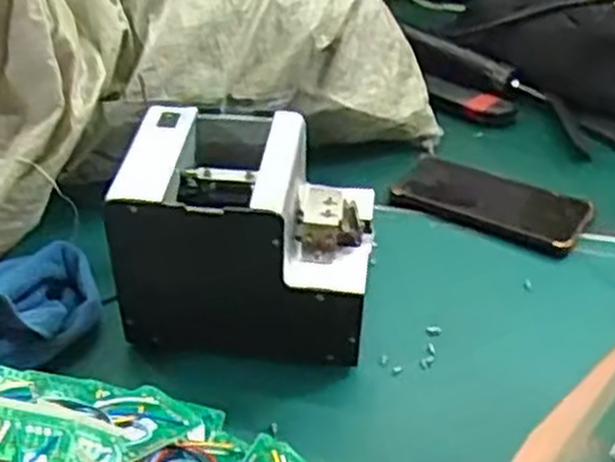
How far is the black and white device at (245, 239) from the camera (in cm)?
62.4
